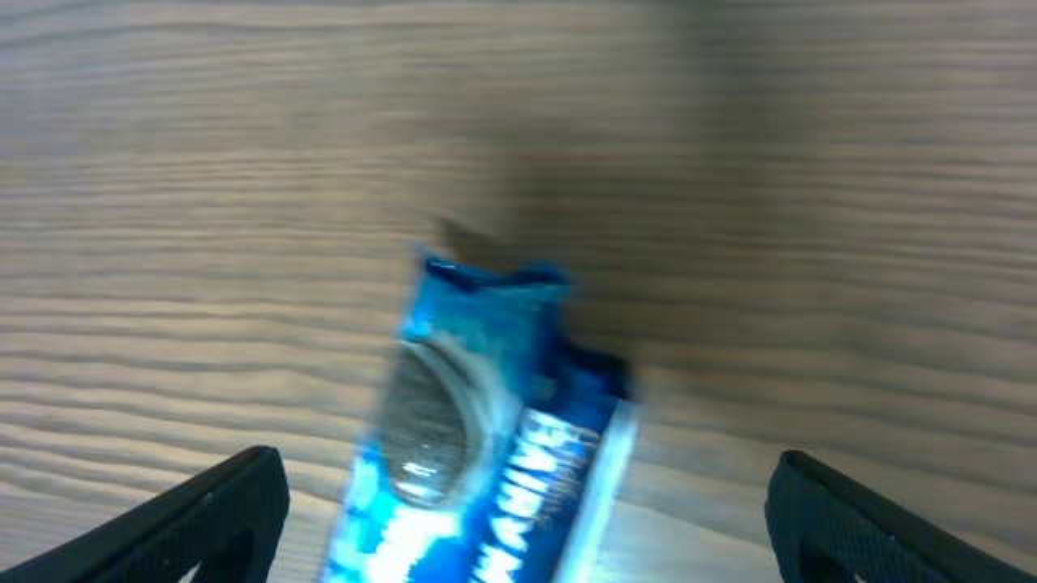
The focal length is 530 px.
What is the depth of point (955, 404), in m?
0.16
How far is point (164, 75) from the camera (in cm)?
22.3
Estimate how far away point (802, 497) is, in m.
0.08
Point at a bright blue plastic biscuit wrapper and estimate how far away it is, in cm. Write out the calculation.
Position in the image: (495, 451)
Edges: (381, 405), (618, 483)
Size in the image = sqrt((618 - 381)^2 + (483 - 405)^2) = 250 px
True size ≈ 7.8 cm
Depth = focal length * true size / size in the image = 530 * 7.8 / 250 = 16.5 cm
